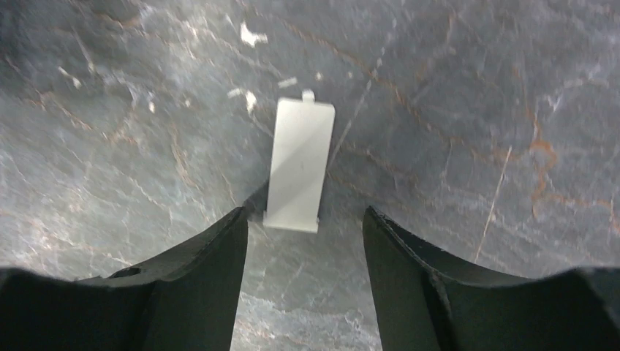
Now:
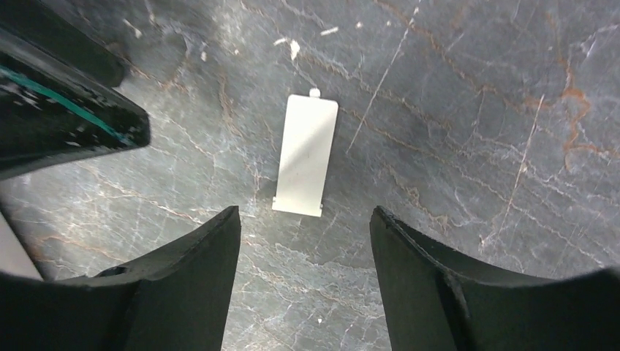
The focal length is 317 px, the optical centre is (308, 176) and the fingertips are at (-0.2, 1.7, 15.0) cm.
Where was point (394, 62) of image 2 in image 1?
[358, 114]
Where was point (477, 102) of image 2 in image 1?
[445, 154]
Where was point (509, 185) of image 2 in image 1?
[478, 233]
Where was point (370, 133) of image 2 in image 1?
[334, 185]
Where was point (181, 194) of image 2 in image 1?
[137, 246]
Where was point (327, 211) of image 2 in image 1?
[293, 261]
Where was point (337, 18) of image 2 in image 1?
[295, 69]
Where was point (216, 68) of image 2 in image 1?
[166, 119]
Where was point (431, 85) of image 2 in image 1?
[397, 137]
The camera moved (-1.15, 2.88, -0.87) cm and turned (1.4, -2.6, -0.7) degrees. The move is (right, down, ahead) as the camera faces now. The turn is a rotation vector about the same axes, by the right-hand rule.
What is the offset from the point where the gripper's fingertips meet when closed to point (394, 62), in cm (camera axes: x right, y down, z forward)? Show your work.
Same point in image 1: (358, 114)
Lens distortion: small
Without the rotation = (358, 114) rotated by (-1.4, 2.6, 0.7) degrees = (373, 122)
Parallax in y = 122 − 62 = 60 px
Pixels from centre = 122 − 176 = -54 px
Depth = (focal length × move down − pixels from centre × move ahead) ÷ parallax = (317 × 2.88 − (-54) × (-0.87)) ÷ 60 = (912.96 − 46.98) ÷ 60 = 865.98 ÷ 60 = 14.4 cm
Right of the camera = (x − centre x) × depth ÷ focal length = (394 − 308) × 14.4 ÷ 317 = 3.9 cm
Down from the camera = (y − centre y) × depth ÷ focal length = (62 − 176) × 14.4 ÷ 317 = -5.2 cm
Offset = (right, down, depth) − fingertips = (3.9, -5.2, 14.4) − (-0.2, 1.7, 15.0) = (4.1, -6.9, -0.6) cm
Between the fingers? no
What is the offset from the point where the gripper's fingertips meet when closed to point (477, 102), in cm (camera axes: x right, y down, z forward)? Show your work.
Same point in image 1: (445, 154)
Lens distortion: small
Without the rotation = (445, 154) rotated by (-1.4, 2.6, 0.7) degrees = (462, 163)
Parallax in y = 163 − 102 = 61 px
Pixels from centre = 163 − 176 = -13 px
Depth = (focal length × move down − pixels from centre × move ahead) ÷ parallax = (317 × 2.88 − (-13) × (-0.87)) ÷ 61 = (912.96 − 11.31) ÷ 61 = 901.65 ÷ 61 = 14.8 cm
Right of the camera = (x − centre x) × depth ÷ focal length = (477 − 308) × 14.8 ÷ 317 = 7.9 cm
Down from the camera = (y − centre y) × depth ÷ focal length = (102 − 176) × 14.8 ÷ 317 = -3.5 cm
Offset = (right, down, depth) − fingertips = (7.9, -3.5, 14.8) − (-0.2, 1.7, 15.0) = (8.1, -5.2, -0.2) cm
Between the fingers? no
